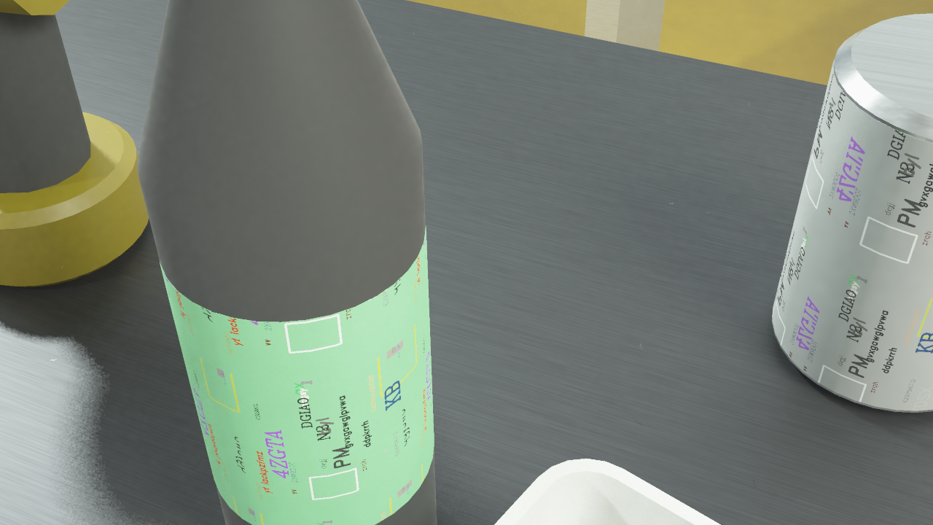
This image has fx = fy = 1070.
50 inches — is the spot at <403, 42> closer than that to the camera?
A) Yes
B) No
A
Using depth, how far is the spot at <100, 413> from the spot at <859, 359>?
A) 19.7 inches
B) 9.7 inches
B
In terms of distance to the camera, which is greater: the spot at <100, 413> or the spot at <248, 86>?
A) the spot at <100, 413>
B) the spot at <248, 86>
A
